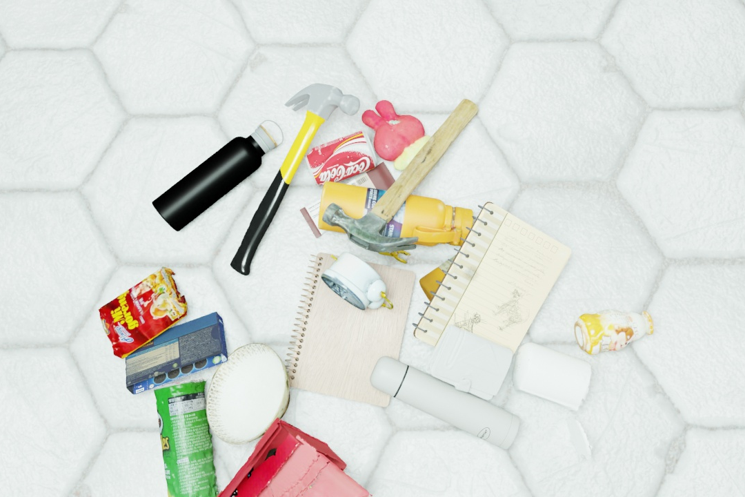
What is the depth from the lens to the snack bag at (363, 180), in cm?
102.2
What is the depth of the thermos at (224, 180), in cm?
101.0
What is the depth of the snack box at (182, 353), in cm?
95.5
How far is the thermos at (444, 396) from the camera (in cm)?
92.6
